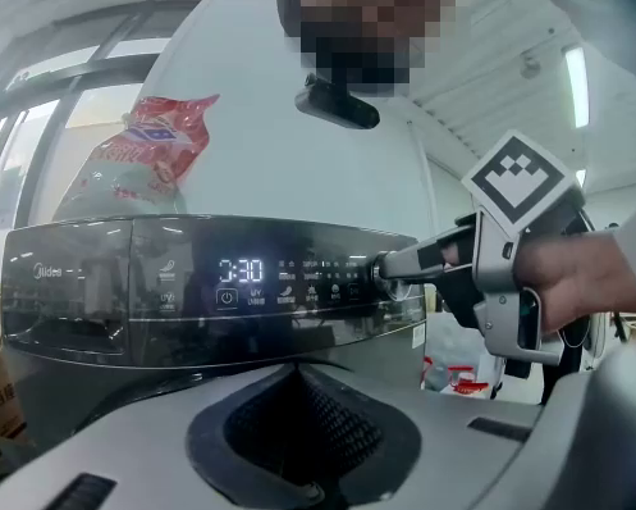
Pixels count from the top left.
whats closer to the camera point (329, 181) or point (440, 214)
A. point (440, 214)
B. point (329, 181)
B

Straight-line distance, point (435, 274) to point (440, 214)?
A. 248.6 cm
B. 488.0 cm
A

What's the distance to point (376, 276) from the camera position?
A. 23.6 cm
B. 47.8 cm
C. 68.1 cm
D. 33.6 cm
A

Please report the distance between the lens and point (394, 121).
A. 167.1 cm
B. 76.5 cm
A

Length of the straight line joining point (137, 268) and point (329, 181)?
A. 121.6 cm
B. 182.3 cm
A

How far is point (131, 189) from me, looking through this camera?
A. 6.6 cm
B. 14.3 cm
B

